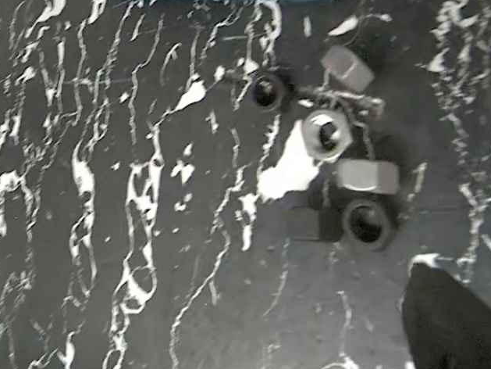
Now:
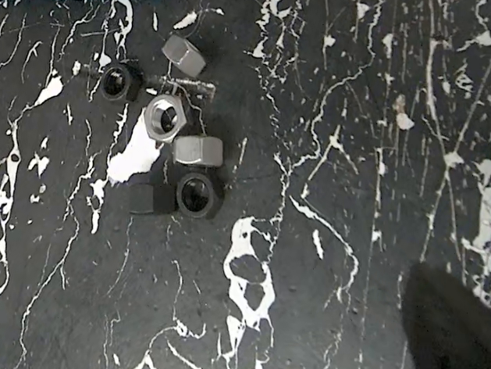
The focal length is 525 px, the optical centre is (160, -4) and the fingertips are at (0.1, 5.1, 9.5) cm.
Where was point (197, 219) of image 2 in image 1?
[368, 250]
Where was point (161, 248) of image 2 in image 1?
[323, 276]
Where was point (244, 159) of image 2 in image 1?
[423, 187]
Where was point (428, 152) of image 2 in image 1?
out of view
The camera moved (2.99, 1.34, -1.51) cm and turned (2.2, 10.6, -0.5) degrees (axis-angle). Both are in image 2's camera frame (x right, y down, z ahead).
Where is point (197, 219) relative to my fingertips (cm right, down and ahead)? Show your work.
Same point in image 1: (368, 250)
Lens distortion: small
Without the rotation = (368, 250) rotated by (-2.2, -10.6, 0.5) degrees = (263, 262)
Shift in x = 263 - 197 = 66 px
Pixels from centre = 263 - 160 = 103 px
Depth = (focal length * move right - pixels from centre * move ahead) / shift = (525 * 2.99 - 103 * (-1.51)) / 66 = (1569.75 - (-155.53)) / 66 = 1725.28 / 66 = 26.1 cm
Right of the camera: about 1.9 cm
Down from the camera: about 10.4 cm
Offset = (right, down, depth) - fingertips = (1.9, 10.4, 26.1) - (0.1, 5.1, 9.5) = (1.8, 5.3, 16.6) cm
If I closed now, would that point be between the fingertips? no
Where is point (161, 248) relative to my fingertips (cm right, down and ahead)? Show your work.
Same point in image 1: (323, 276)
Lens distortion: small
Without the rotation = (323, 276) rotated by (-2.2, -10.6, 0.5) degrees = (221, 292)
Shift in x = 221 - 161 = 60 px
Pixels from centre = 221 - 160 = 61 px
Depth = (focal length * move right - pixels from centre * move ahead) / shift = (525 * 2.99 - 61 * (-1.51)) / 60 = (1569.75 - (-92.11)) / 60 = 1661.86 / 60 = 27.7 cm
Right of the camera: about 0.0 cm
Down from the camera: about 12.4 cm
Offset = (right, down, depth) - fingertips = (0.0, 12.4, 27.7) - (0.1, 5.1, 9.5) = (-0.1, 7.3, 18.2) cm
If I closed now, would that point be between the fingertips? no
